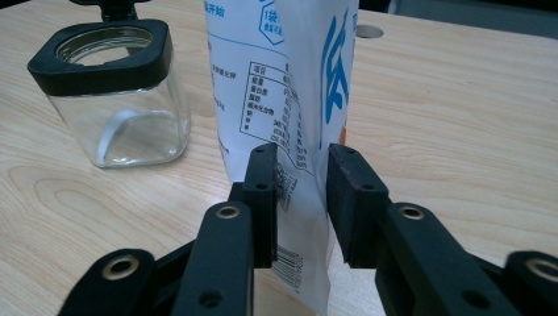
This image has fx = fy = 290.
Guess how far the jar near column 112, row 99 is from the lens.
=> 16.9 cm.
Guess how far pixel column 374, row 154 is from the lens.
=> 22.4 cm.
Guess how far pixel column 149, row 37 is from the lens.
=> 19.2 cm.
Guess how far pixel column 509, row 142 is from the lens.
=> 23.4 cm.
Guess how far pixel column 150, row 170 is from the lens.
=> 21.2 cm.
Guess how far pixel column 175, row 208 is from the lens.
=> 18.8 cm.
